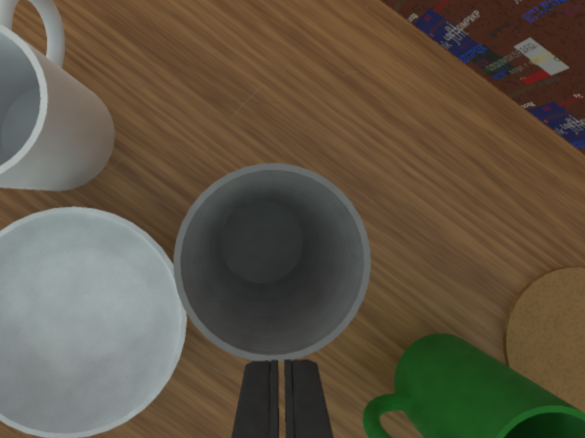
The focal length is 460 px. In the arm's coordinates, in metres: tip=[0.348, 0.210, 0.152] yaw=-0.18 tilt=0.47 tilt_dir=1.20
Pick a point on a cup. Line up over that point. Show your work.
Cup: at (271, 262)
Where the gripper would land: (254, 262)
Error right in the picture ≈ 0.011 m
Error up in the picture ≈ -0.001 m
Picture right, in the arm's axes = (cos(yaw), sin(yaw)) = (cos(-0.18), sin(-0.18)) = (0.984, -0.179)
Picture up, in the arm's axes = (-sin(yaw), cos(yaw)) = (0.179, 0.984)
Move = error right × picture right + error up × picture up = 0.011 × (0.984, -0.179) + (-0.001) × (0.179, 0.984) = (0.011, -0.003) m
Target = tip + move = (0.348, 0.210) + (0.011, -0.003) = (0.359, 0.207) m
Distance to move = √(0.011² + (-0.003)²) = 0.011 m
Lined up before moving (within 0.02 m)? 0.011 < 0.02, so yes
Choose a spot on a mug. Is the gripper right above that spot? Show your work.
Mug: at (475, 401)
Where the gripper would land: (254, 262)
Error right in the picture ≈ 0.106 m
Error up in the picture ≈ -0.062 m
Picture right, in the arm's axes = (cos(yaw), sin(yaw)) = (cos(-0.18), sin(-0.18)) = (0.984, -0.179)
Picture up, in the arm's axes = (-sin(yaw), cos(yaw)) = (0.179, 0.984)
Move = error right × picture right + error up × picture up = 0.106 × (0.984, -0.179) + (-0.062) × (0.179, 0.984) = (0.093, -0.080) m
Target = tip + move = (0.348, 0.210) + (0.093, -0.080) = (0.441, 0.130) m
Distance to move = √(0.093² + (-0.080)²) = 0.123 m
Lined up (within 0.02 m)? 0.123 ≥ 0.02, so no
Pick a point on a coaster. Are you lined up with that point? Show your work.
Coaster: at (573, 337)
Where the gripper would land: (254, 262)
Error right in the picture ≈ 0.223 m
Error up in the picture ≈ -0.061 m
Picture right, in the arm's axes = (cos(yaw), sin(yaw)) = (cos(-0.18), sin(-0.18)) = (0.984, -0.179)
Picture up, in the arm's axes = (-sin(yaw), cos(yaw)) = (0.179, 0.984)
Move = error right × picture right + error up × picture up = 0.223 × (0.984, -0.179) + (-0.061) × (0.179, 0.984) = (0.209, -0.100) m
Target = tip + move = (0.348, 0.210) + (0.209, -0.100) = (0.557, 0.110) m
Distance to move = √(0.209² + (-0.100)²) = 0.232 m
Lined up (within 0.02 m)? 0.232 ≥ 0.02, so no
